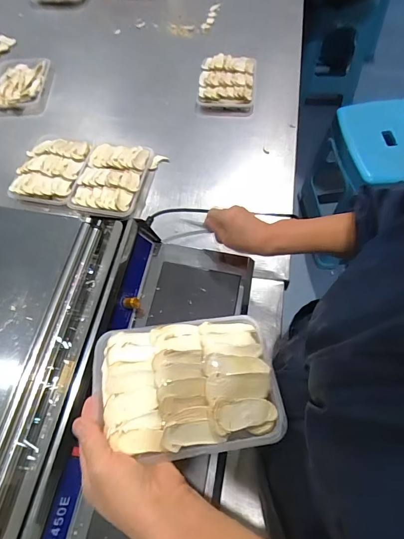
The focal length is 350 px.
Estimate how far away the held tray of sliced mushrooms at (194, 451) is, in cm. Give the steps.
Endpoints: (92, 390), (280, 391)
Physical span ≈ 19.0 cm
Span in pixels = sqrt((280 - 92)^2 + (391 - 390)^2) = 188 px
Depth = focal length * physical span / span in pixels = 350 * 19.0 / 188 = 35.4 cm
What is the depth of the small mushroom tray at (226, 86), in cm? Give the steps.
Endpoints: (225, 54), (225, 111)
Physical span ≈ 13.8 cm
Span in pixels = 111 - 54 = 57 px
Depth = focal length * physical span / span in pixels = 350 * 13.8 / 57 = 84.7 cm
